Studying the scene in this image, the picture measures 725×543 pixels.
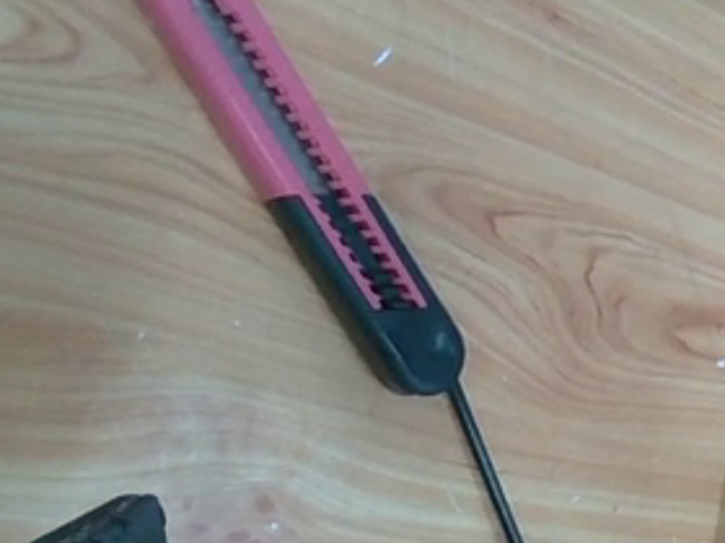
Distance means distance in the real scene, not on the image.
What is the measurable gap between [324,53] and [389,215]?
4.7 centimetres

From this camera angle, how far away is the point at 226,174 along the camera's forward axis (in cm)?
27.4

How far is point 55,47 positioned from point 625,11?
0.181m

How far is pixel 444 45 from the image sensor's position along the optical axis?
1.001 ft

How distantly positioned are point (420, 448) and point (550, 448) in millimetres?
48

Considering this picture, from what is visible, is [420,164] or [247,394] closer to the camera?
[247,394]

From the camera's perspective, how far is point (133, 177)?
0.263 m

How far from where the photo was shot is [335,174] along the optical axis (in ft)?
0.895

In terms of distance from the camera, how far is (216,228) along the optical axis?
0.272 metres

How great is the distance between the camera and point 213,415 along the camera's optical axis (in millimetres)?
269

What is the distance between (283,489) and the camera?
0.277m

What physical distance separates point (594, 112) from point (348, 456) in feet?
0.451

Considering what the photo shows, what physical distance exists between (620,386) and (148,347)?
15.7 cm

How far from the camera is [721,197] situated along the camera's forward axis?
13.97 inches

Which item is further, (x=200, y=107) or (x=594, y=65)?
(x=594, y=65)

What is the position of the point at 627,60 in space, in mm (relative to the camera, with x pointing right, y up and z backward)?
(87, 69, -337)

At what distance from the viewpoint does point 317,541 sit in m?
0.280

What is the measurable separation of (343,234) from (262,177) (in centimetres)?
2.5

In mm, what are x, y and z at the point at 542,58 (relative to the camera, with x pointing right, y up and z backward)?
(56, 66, -321)

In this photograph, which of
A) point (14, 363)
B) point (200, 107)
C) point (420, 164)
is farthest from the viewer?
point (420, 164)

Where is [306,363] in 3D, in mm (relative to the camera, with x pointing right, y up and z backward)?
(-15, -26, -282)

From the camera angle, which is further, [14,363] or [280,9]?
[280,9]

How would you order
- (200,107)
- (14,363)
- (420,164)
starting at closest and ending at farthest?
1. (14,363)
2. (200,107)
3. (420,164)
